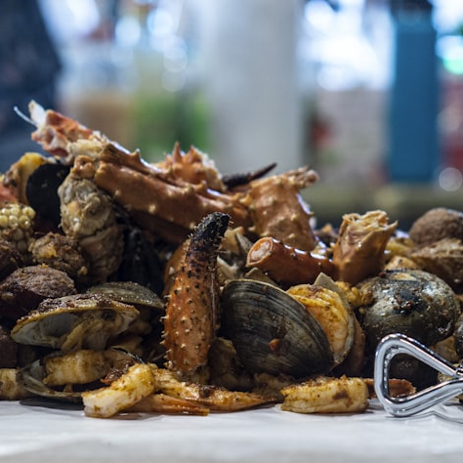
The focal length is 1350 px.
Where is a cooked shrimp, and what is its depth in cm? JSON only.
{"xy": [326, 396], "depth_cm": 69.9}
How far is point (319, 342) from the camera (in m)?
0.719
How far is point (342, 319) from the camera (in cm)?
72.8
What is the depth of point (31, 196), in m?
0.801
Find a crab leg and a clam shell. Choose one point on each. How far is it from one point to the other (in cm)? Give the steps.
Crab leg: pixel (194, 298), depth ≈ 72.3 cm
Clam shell: pixel (74, 322), depth ≈ 71.2 cm
Offset across the image ≈ 6.4 cm
Depth offset = 72.3 − 71.2 = 1.1 cm
Distance = √(offset across the image² + depth offset²) = √(6.4² + 1.1²) = 6.5 cm
